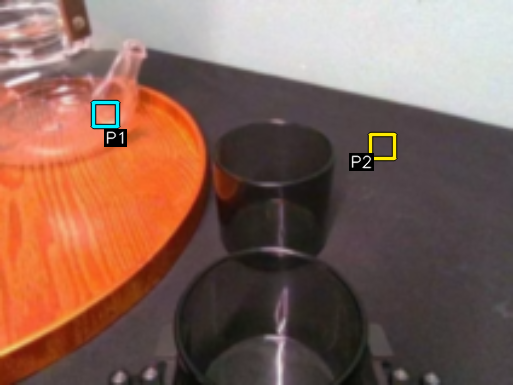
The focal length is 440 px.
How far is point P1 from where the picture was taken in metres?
0.313
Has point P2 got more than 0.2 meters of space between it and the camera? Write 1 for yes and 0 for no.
1
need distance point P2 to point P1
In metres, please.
0.209
